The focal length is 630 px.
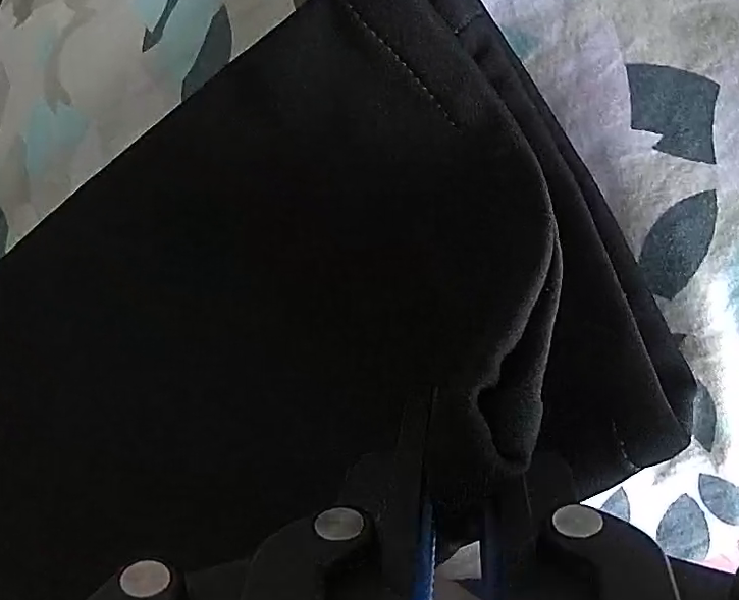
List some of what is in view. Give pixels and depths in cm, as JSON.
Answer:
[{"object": "pants", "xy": [240, 271], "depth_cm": 15.3}]

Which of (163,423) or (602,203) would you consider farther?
(163,423)

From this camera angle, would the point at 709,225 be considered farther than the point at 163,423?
No

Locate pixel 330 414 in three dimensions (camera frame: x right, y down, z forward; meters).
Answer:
(-0.009, 0.026, 0.142)

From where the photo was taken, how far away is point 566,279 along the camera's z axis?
0.119 meters

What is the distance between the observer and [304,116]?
141mm

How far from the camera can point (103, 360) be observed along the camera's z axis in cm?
17.5

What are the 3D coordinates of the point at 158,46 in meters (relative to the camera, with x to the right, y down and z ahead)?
(-0.076, -0.086, 0.198)

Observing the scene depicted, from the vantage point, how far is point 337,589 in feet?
0.239

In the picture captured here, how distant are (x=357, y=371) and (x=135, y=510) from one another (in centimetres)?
8.8

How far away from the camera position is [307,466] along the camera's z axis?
14.5cm

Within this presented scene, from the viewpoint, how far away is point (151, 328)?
0.166 m

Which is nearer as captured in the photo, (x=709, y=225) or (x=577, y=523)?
(x=577, y=523)

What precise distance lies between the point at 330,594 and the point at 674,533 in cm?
10.0

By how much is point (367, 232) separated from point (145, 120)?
10.9cm

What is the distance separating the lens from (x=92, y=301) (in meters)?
0.178

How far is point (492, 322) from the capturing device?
0.119 metres

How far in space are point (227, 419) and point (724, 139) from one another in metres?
0.134
